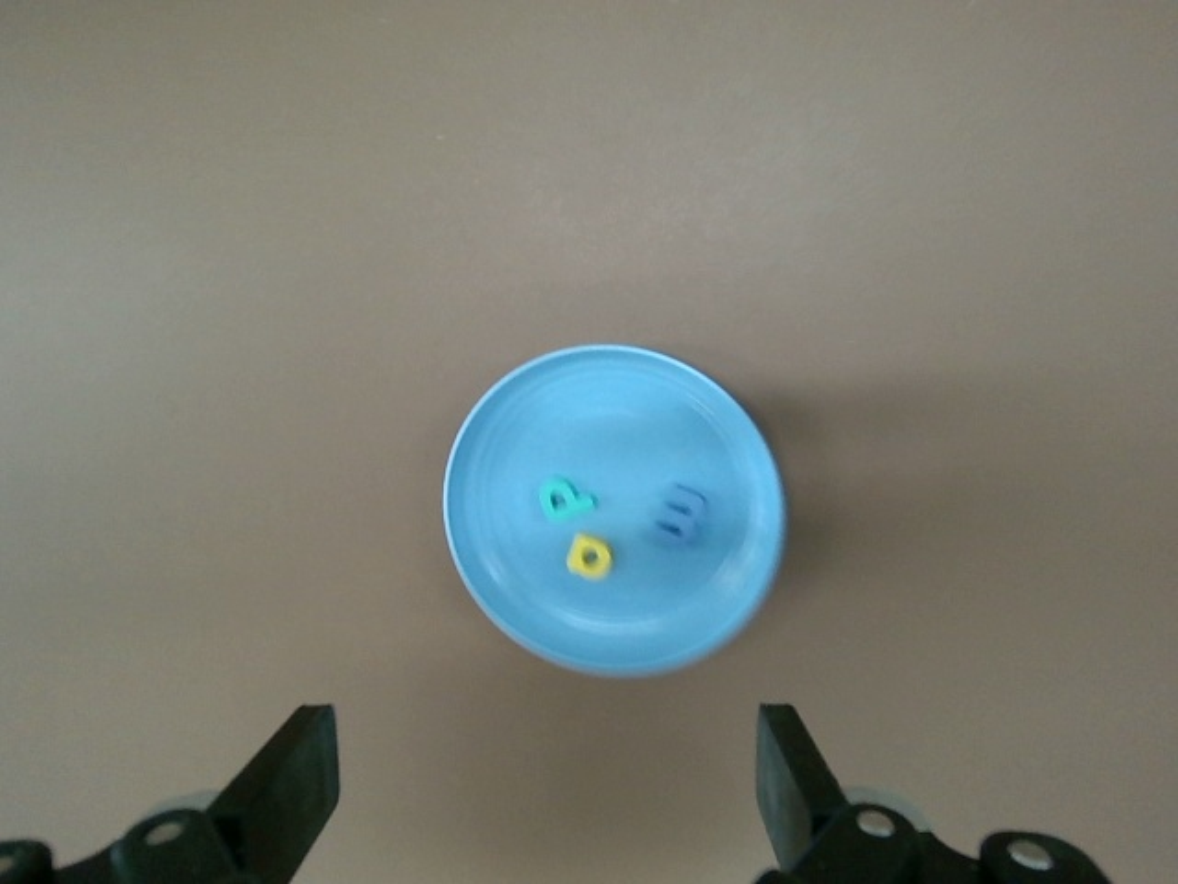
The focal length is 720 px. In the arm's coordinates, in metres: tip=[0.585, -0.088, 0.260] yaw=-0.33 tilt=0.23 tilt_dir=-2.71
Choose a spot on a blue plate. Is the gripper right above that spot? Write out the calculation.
Blue plate: pixel (615, 498)
Going straight down, the gripper lands at: (651, 446)
Error right in the picture: about -0.021 m
Error up in the picture: about -0.031 m
Picture right, in the arm's axes = (cos(yaw), sin(yaw)) = (cos(-0.33), sin(-0.33)) = (0.946, -0.324)
Picture up, in the arm's axes = (-sin(yaw), cos(yaw)) = (0.324, 0.946)
Move = error right * picture right + error up * picture up = -0.021 * (0.946, -0.324) + (-0.031) * (0.324, 0.946) = (-0.030, -0.023) m
Target = tip + move = (0.585, -0.088) + (-0.030, -0.023) = (0.555, -0.111) m
Distance to move = sqrt((-0.030)^2 + (-0.023)^2) = 0.038 m
Lined up (within 0.02 m)? 0.038 >= 0.02, so no
